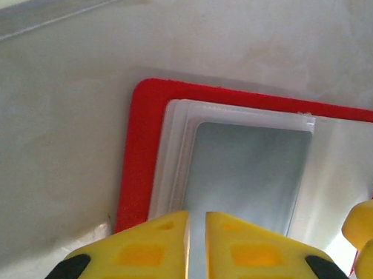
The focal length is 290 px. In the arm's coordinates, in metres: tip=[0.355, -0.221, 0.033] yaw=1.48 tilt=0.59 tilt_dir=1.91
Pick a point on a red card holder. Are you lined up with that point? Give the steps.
Red card holder: pixel (137, 162)
Going straight down, the gripper lands at: (182, 211)
Error right in the image ≈ -0.015 m
Error up in the image ≈ 0.020 m
Image right, in the arm's axes = (cos(yaw), sin(yaw)) = (cos(1.48), sin(1.48)) = (0.091, 0.996)
Image up, in the arm's axes = (-sin(yaw), cos(yaw)) = (-0.996, 0.091)
Move = error right * image right + error up * image up = -0.015 * (0.091, 0.996) + 0.020 * (-0.996, 0.091) = (-0.021, -0.013) m
Goal = tip + move = (0.355, -0.221) + (-0.021, -0.013) = (0.334, -0.234) m
Length of the move = sqrt((-0.021)^2 + (-0.013)^2) = 0.025 m
Lined up (within 0.02 m)? 0.025 >= 0.02, so no
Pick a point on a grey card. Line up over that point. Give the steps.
Grey card: pixel (248, 169)
Going straight down, the gripper lands at: (182, 211)
Error right in the image ≈ 0.028 m
Error up in the image ≈ 0.010 m
Image right, in the arm's axes = (cos(yaw), sin(yaw)) = (cos(1.48), sin(1.48)) = (0.091, 0.996)
Image up, in the arm's axes = (-sin(yaw), cos(yaw)) = (-0.996, 0.091)
Move = error right * image right + error up * image up = 0.028 * (0.091, 0.996) + 0.010 * (-0.996, 0.091) = (-0.007, 0.029) m
Goal = tip + move = (0.355, -0.221) + (-0.007, 0.029) = (0.348, -0.192) m
Length of the move = sqrt((-0.007)^2 + 0.029^2) = 0.030 m
Lined up already (within 0.02 m)? 0.030 >= 0.02, so no
